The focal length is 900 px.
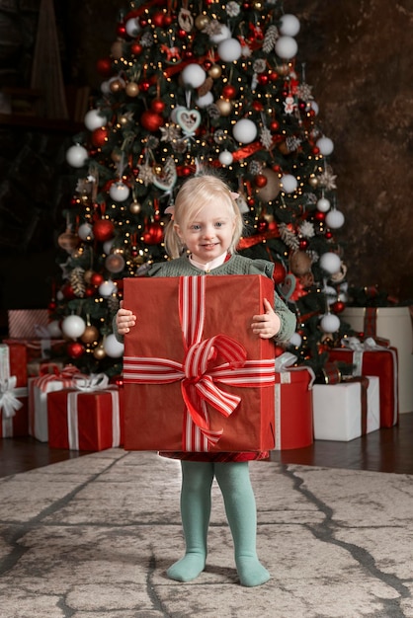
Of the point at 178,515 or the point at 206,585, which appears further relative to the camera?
the point at 178,515

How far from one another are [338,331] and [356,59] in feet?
6.46

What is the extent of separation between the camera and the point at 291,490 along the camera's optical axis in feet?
11.3

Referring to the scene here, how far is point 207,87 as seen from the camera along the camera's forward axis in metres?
4.69

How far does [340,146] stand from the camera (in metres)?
6.11

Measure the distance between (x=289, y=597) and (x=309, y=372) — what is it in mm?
2182

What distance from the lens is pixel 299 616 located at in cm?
218

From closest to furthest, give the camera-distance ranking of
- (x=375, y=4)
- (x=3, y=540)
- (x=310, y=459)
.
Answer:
(x=3, y=540), (x=310, y=459), (x=375, y=4)

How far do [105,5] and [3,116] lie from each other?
1.31 meters

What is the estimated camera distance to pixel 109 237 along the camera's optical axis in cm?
475

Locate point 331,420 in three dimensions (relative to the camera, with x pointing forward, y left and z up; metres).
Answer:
(4.60, -0.64, -0.57)

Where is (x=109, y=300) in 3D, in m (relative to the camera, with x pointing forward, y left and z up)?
(4.71, 0.51, 0.04)

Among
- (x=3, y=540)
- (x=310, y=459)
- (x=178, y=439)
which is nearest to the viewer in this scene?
(x=178, y=439)

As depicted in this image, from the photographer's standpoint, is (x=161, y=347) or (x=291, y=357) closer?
(x=161, y=347)

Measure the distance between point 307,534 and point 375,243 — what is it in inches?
135

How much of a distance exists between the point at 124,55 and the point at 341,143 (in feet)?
6.14

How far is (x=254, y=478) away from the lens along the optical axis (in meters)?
3.67

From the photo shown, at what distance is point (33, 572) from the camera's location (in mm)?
2578

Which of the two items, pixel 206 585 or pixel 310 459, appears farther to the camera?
pixel 310 459

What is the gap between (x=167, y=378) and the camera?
7.50 ft

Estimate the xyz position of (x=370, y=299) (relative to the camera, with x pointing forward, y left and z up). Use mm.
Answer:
(5621, -1022, 59)

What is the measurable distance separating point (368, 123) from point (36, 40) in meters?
3.56

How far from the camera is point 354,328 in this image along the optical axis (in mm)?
5594
